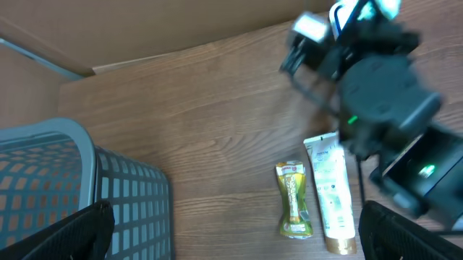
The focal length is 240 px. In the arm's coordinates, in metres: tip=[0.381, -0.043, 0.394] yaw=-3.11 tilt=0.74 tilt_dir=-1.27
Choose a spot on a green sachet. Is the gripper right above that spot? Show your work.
Green sachet: at (294, 201)
Going straight down, the gripper lands at: (277, 196)
Gap right in the image ≈ 0.030 m
Gap up in the image ≈ -0.005 m
Image right, in the arm's axes = (cos(yaw), sin(yaw)) = (cos(-3.11), sin(-3.11)) = (-1.000, -0.032)
Image up, in the arm's axes = (-sin(yaw), cos(yaw)) = (0.032, -1.000)
Move = gap right × image right + gap up × image up = 0.030 × (-1.000, -0.032) + (-0.005) × (0.032, -1.000) = (-0.030, 0.004) m
Target = tip + move = (0.381, -0.043) + (-0.030, 0.004) = (0.351, -0.039) m
Distance to move = √((-0.030)² + 0.004²) = 0.030 m
Lined up (within 0.02 m)? 0.030 ≥ 0.02, so no
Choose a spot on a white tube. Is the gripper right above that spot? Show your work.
White tube: at (332, 195)
Going straight down, the gripper lands at: (277, 196)
Gap right in the image ≈ 0.096 m
Gap up in the image ≈ 0.005 m
Image right, in the arm's axes = (cos(yaw), sin(yaw)) = (cos(-3.11), sin(-3.11)) = (-1.000, -0.032)
Image up, in the arm's axes = (-sin(yaw), cos(yaw)) = (0.032, -1.000)
Move = gap right × image right + gap up × image up = 0.096 × (-1.000, -0.032) + 0.005 × (0.032, -1.000) = (-0.096, -0.008) m
Target = tip + move = (0.381, -0.043) + (-0.096, -0.008) = (0.285, -0.051) m
Distance to move = √((-0.096)² + (-0.008)²) = 0.096 m
Lined up (within 0.02 m)? 0.096 ≥ 0.02, so no
